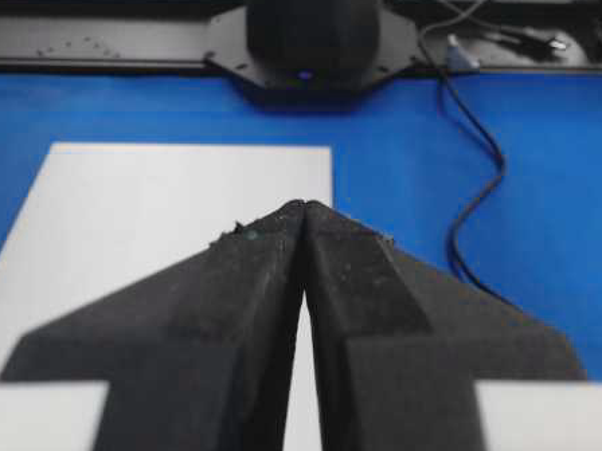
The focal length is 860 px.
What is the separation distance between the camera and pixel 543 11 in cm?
81.3

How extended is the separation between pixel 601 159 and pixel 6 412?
0.62m

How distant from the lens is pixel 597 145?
653 millimetres

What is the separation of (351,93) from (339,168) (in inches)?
3.87

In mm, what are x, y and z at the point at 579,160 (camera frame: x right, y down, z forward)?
(206, -48, 633)

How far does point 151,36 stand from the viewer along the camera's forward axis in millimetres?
790

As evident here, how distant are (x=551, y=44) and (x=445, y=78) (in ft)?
0.38

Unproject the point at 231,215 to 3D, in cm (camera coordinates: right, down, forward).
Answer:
(-4.6, -0.7, 56.4)

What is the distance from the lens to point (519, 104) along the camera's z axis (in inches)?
27.81

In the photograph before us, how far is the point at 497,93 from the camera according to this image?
2.358ft

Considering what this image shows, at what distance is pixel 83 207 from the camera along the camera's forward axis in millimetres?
568

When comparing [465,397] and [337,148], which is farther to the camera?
[337,148]

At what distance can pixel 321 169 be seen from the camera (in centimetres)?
61.3

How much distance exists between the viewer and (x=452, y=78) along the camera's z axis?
731 millimetres

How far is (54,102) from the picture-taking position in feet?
2.27

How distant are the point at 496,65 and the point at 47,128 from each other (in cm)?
37.6

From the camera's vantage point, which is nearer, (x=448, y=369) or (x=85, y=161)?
(x=448, y=369)

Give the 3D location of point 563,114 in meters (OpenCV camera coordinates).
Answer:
(0.213, -0.090, 0.692)

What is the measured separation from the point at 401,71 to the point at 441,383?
26.06 inches
